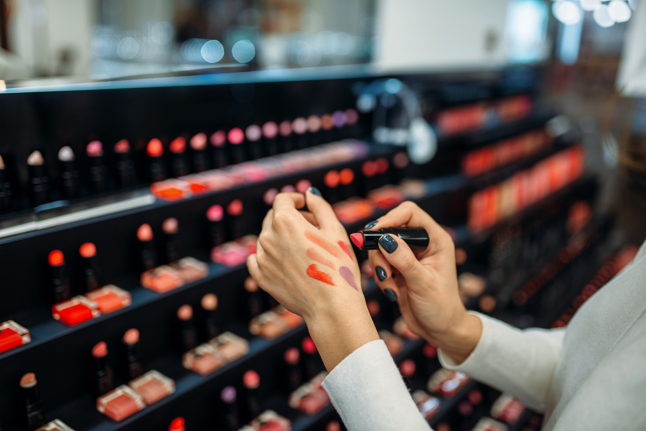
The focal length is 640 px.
Depth reading at point (68,254) in centimetres? Round it.
=> 81
Could you estimate how far point (142,234) is from the camera in centimetres? Round it.
=> 88
Using depth, how far is point (35,197) from the red compact case at (120,403) in centimetres? Round it.
=> 28
Between the red cosmetic product at (58,277) and the lipstick tube at (403,233), what's the distance in centimetres? Round it.
=> 43
what depth is the lipstick tube at (403,233) at
I need it in centimetres. Round it.
=> 68
Is the gap between the camera and the red compact case at (120,403) smaller than 40 cm? Write 1 for yes and 0 for no.
=> 0
The red cosmetic product at (58,277) — depth in centimetres? Round it.
=> 79
